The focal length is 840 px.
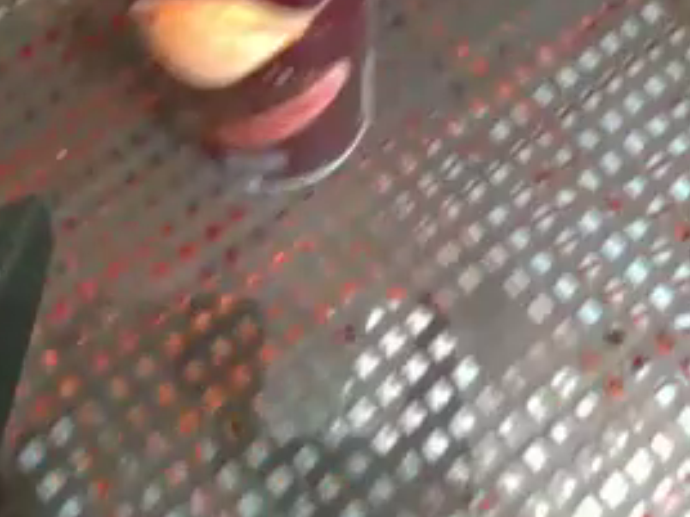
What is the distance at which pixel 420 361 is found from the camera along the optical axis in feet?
0.930

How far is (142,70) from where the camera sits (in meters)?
0.311

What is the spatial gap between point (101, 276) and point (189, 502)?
0.269ft

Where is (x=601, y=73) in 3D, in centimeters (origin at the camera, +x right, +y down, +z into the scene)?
(9.3, -6.8, 31.5)

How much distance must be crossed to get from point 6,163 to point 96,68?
0.048 m

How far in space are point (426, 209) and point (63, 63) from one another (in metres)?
0.144

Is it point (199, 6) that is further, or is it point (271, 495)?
point (271, 495)

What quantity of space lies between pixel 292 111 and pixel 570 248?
112mm

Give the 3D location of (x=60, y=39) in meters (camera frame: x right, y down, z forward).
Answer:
(-0.107, -0.082, 0.313)

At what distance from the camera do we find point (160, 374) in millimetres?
279

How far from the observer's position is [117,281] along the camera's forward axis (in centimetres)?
28.9

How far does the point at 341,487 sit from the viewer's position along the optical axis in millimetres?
270

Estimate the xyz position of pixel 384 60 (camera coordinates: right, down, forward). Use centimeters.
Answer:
(1.3, -7.3, 31.4)

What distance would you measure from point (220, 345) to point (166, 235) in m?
0.044

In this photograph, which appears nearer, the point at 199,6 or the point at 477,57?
the point at 199,6

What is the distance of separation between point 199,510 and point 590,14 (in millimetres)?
226

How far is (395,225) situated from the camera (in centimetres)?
29.7

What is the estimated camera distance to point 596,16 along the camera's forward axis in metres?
0.320

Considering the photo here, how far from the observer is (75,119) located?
0.305 meters

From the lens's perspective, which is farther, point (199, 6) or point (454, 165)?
point (454, 165)

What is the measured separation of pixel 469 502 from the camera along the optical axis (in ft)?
0.887
